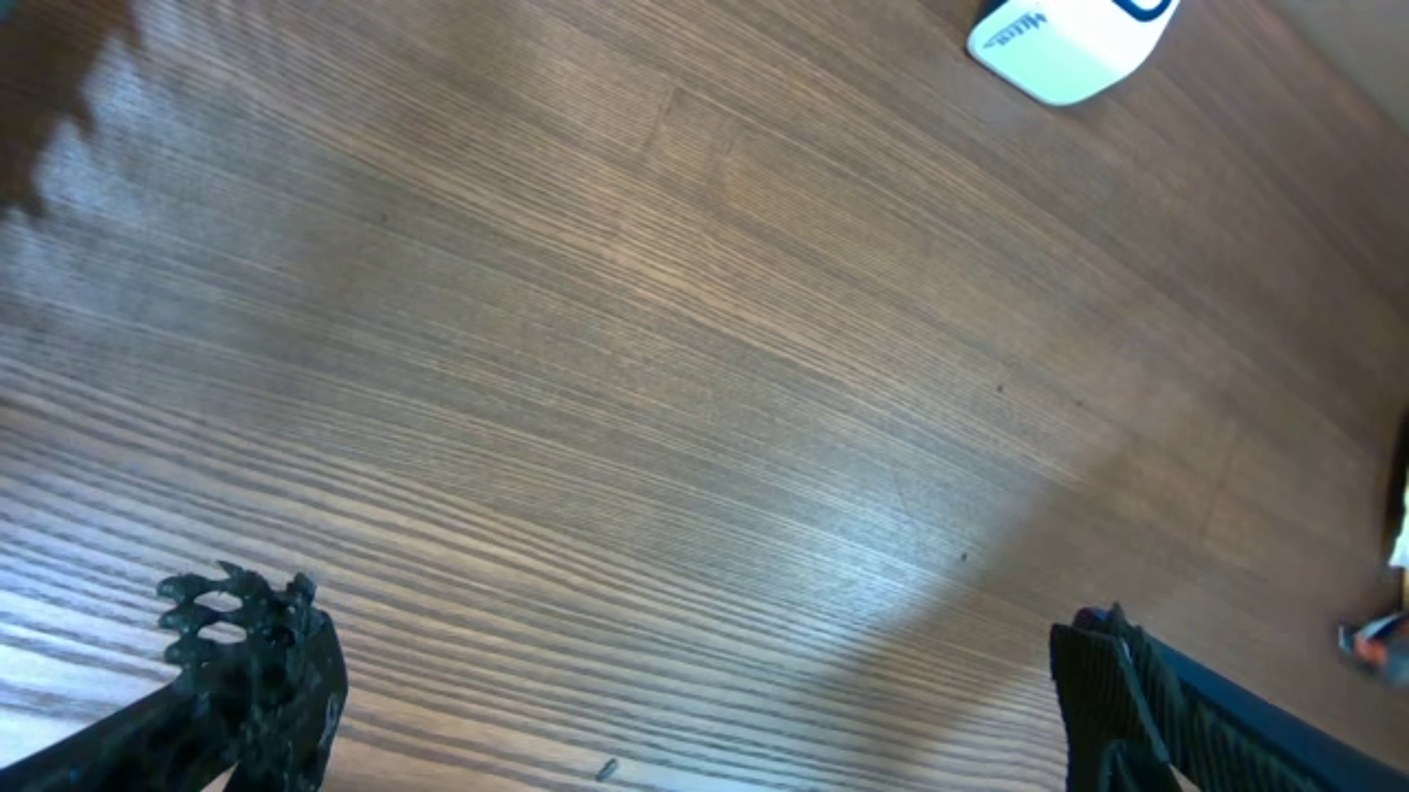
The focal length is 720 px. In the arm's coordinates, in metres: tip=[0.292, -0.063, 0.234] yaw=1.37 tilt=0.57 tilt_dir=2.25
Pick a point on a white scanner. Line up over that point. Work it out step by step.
White scanner: at (1064, 47)
Going straight down, the gripper lands at: (500, 455)
Error right in the image ≈ 0.293 m
Error up in the image ≈ 0.220 m
Image right, in the arm's axes = (cos(yaw), sin(yaw)) = (cos(1.37), sin(1.37)) = (0.199, 0.980)
Image up, in the arm's axes = (-sin(yaw), cos(yaw)) = (-0.980, 0.199)
Move = error right * image right + error up * image up = 0.293 * (0.199, 0.980) + 0.220 * (-0.980, 0.199) = (-0.157, 0.331) m
Goal = tip + move = (0.292, -0.063) + (-0.157, 0.331) = (0.135, 0.268) m
Distance to move = sqrt((-0.157)^2 + 0.331^2) = 0.366 m
Lined up to begin with (within 0.02 m)? 0.366 >= 0.02, so no
